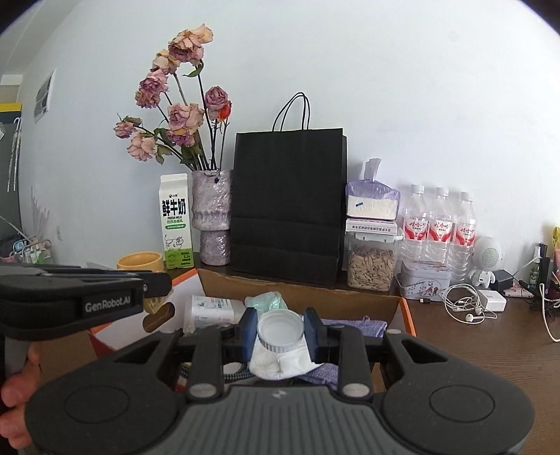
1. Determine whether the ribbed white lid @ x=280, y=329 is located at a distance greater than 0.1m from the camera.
yes
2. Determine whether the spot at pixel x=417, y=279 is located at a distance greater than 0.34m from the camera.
yes
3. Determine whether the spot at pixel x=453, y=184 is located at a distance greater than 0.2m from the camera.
yes
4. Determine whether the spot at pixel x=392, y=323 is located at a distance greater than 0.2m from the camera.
yes
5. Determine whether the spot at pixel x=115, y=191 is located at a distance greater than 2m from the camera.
no
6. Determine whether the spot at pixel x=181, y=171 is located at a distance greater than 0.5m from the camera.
yes
